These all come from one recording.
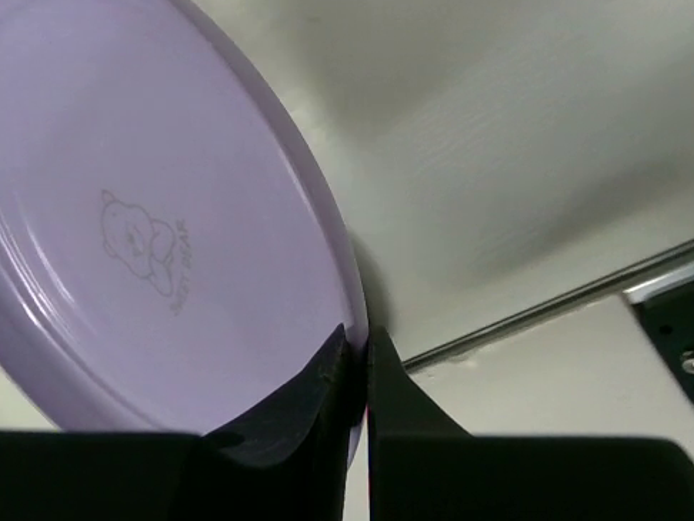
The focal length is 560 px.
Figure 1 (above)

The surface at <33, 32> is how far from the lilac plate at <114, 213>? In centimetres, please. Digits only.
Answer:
5.9
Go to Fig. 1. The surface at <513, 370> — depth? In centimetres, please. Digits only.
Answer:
33.0
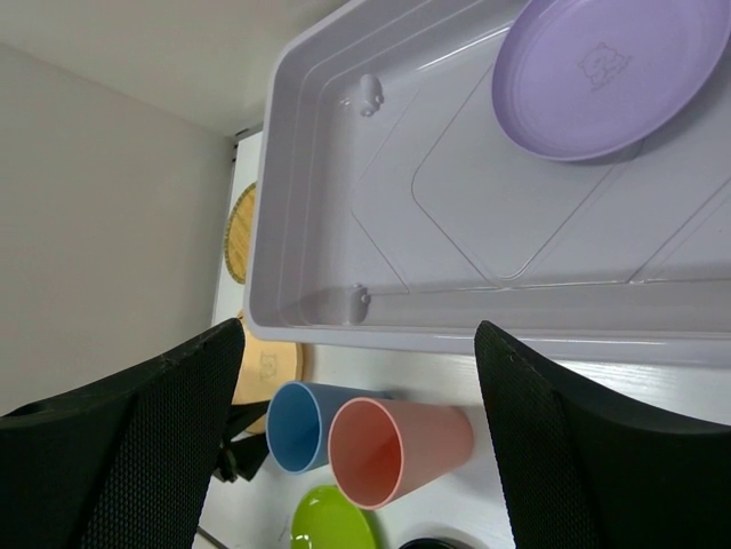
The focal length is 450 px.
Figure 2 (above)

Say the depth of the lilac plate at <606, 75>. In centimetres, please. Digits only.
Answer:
40.6
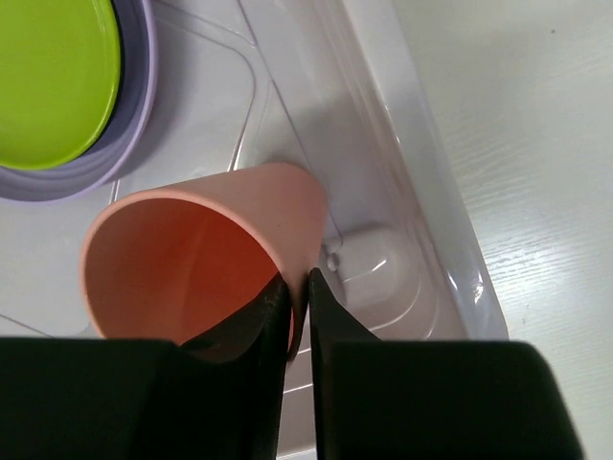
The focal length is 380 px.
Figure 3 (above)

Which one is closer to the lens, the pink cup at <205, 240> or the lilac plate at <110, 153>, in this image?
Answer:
pink cup
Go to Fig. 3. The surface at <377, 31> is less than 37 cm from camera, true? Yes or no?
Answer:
yes
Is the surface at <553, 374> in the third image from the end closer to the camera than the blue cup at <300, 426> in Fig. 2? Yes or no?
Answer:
yes
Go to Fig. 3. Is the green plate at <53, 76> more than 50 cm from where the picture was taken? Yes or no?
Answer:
no
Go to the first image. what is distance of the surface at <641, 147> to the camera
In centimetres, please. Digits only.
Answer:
25.0
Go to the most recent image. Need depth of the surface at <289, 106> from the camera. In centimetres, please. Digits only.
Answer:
23.2
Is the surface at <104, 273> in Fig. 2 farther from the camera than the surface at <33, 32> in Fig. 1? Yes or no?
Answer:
yes
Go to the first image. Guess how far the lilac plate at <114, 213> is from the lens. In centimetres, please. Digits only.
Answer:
19.6
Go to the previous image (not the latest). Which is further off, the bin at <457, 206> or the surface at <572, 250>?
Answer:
bin at <457, 206>
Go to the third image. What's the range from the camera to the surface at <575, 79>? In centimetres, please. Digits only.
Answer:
21.9
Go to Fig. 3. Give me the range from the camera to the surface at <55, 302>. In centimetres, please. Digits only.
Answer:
29.8
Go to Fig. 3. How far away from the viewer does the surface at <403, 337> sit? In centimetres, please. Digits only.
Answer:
27.8
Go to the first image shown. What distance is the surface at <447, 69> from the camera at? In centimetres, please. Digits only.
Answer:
27.0
